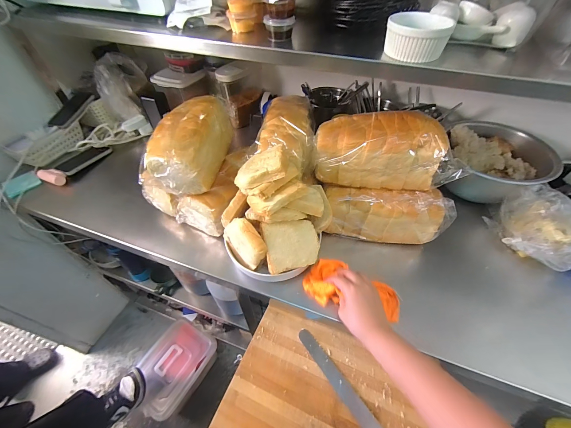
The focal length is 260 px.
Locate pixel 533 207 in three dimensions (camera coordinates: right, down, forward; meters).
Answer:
(0.508, -0.014, 0.524)

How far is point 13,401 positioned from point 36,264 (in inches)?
29.02

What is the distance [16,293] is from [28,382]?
1.985 feet

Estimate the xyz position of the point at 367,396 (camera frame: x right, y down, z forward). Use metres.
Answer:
(0.147, 0.327, 0.458)

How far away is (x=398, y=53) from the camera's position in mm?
398

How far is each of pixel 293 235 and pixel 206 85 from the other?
2.031 feet

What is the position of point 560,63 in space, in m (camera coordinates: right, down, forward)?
(0.388, -0.212, 0.361)

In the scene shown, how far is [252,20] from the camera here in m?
0.50

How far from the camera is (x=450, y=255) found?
0.70 metres

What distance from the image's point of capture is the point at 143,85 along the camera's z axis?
795 mm

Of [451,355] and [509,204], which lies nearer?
[509,204]

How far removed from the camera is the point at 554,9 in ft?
1.25

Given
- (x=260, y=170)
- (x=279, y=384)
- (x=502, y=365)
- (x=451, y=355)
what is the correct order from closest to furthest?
(x=260, y=170)
(x=279, y=384)
(x=502, y=365)
(x=451, y=355)

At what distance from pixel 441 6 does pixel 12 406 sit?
2.01m

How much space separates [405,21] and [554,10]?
8.49 inches

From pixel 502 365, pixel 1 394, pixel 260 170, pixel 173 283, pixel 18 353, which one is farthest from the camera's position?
pixel 18 353

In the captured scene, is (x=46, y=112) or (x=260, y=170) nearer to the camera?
(x=260, y=170)

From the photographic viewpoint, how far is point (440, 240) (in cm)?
70.4

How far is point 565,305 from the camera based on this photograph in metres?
0.55

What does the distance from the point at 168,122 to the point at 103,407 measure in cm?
102.1

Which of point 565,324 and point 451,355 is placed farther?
point 451,355

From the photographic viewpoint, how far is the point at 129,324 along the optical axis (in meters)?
1.30

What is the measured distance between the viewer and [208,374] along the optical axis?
1182 mm
